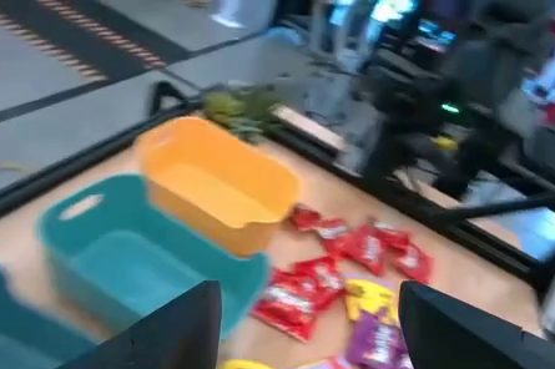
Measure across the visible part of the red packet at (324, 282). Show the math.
Real span ≈ 6.4 cm
Edges: (311, 260), (335, 299)
Span in the image = √((335 − 311)² + (299 − 260)²) = 46 px
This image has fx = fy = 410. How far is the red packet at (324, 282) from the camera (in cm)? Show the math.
Distance = focal length × real span / span in the image = 410 × 6.4 / 46 = 57.0 cm
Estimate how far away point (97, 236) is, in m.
0.450
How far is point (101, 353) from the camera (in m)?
0.065
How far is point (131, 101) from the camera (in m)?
2.304
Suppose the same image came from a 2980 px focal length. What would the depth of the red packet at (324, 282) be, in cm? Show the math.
Distance = focal length × real span / span in the image = 2980 × 6.4 / 46 = 414.6 cm
